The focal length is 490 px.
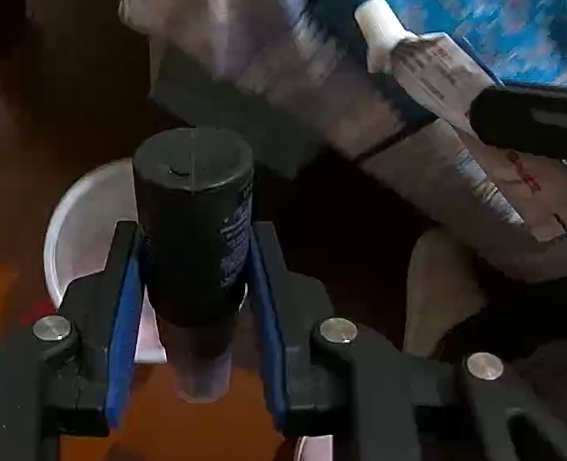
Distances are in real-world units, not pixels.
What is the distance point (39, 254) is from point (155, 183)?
0.524 metres

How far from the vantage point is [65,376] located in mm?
73

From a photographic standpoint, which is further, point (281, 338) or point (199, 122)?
point (199, 122)

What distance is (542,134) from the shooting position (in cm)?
12.0

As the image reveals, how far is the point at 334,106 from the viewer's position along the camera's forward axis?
0.339 m

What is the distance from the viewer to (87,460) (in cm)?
50.7

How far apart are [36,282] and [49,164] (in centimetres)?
15.5

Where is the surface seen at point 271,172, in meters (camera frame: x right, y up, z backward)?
(-0.016, 0.079, -0.665)

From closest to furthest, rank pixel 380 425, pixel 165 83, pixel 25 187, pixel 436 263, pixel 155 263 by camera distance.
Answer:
pixel 380 425 < pixel 155 263 < pixel 25 187 < pixel 165 83 < pixel 436 263

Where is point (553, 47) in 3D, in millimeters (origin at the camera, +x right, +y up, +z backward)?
(217, 125, -318)

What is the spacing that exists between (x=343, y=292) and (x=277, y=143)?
224 millimetres

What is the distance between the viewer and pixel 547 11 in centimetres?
30.3

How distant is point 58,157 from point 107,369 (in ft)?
1.870

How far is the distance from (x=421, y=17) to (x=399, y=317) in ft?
1.609

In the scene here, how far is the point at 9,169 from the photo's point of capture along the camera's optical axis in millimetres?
542

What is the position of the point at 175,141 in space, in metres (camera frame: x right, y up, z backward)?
(-0.022, 0.018, -0.098)

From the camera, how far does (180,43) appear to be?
0.297 m

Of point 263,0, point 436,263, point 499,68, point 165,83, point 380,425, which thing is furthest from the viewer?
point 436,263

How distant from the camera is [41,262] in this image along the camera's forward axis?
0.536 m

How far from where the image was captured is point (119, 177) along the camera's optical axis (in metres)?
0.421

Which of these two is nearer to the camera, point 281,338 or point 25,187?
point 281,338

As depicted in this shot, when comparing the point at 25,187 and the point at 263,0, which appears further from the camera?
the point at 25,187

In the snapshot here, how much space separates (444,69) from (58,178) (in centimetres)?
53.7
